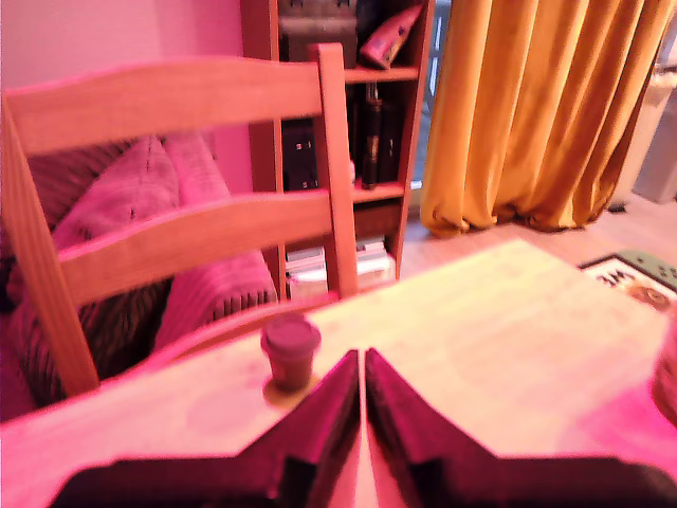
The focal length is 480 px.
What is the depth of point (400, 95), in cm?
123.8
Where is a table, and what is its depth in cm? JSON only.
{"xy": [509, 349], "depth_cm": 34.1}
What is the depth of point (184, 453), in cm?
25.9
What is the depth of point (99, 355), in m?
0.660
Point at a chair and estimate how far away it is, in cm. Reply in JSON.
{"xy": [188, 223], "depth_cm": 45.7}
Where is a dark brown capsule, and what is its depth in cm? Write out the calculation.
Location: (291, 349)
Edge pixels: (283, 314), (304, 386)
Size in the image = √((304 − 283)² + (386 − 314)²) = 75 px
True size ≈ 4.6 cm
Distance from the camera = focal length × true size / size in the image = 480 × 4.6 / 75 = 29.4 cm
